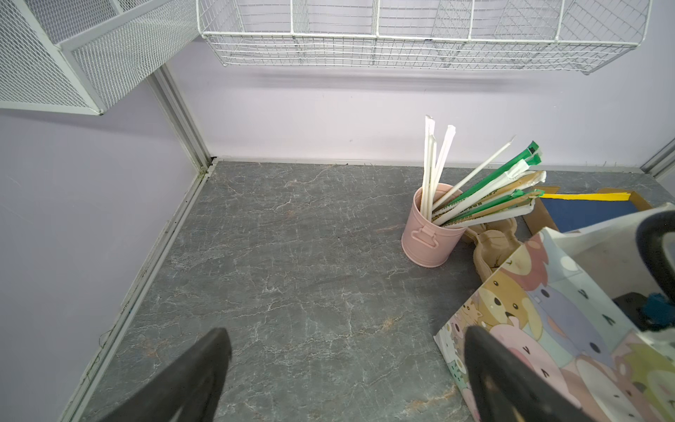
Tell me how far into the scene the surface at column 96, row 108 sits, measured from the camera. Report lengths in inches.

9

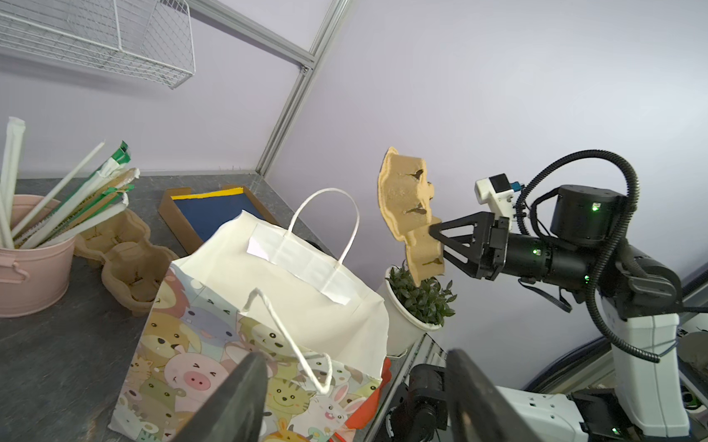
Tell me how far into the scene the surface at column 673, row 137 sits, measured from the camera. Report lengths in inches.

21

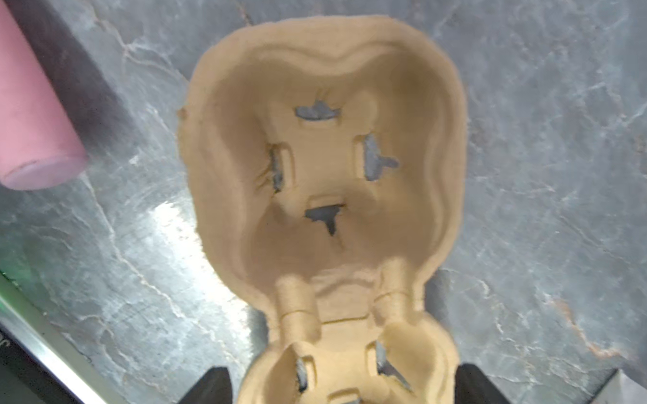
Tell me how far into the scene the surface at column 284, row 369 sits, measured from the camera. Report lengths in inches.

6

